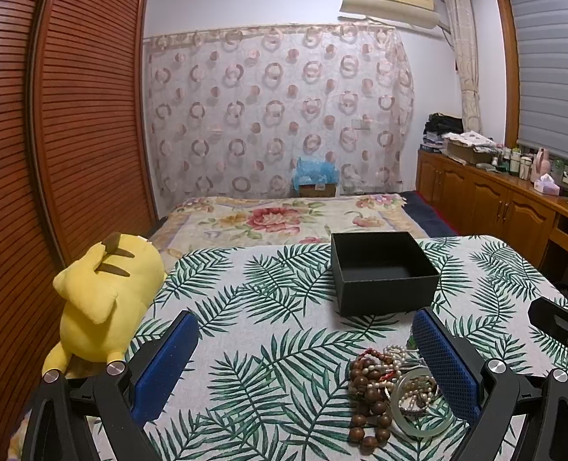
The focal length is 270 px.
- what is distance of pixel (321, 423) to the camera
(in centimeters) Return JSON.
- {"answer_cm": 19.0}
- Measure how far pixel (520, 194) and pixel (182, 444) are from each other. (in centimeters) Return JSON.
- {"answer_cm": 169.9}
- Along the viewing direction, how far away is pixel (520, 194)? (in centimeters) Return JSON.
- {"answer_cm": 103.0}
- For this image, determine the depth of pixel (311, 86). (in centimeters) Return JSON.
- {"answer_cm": 194.6}
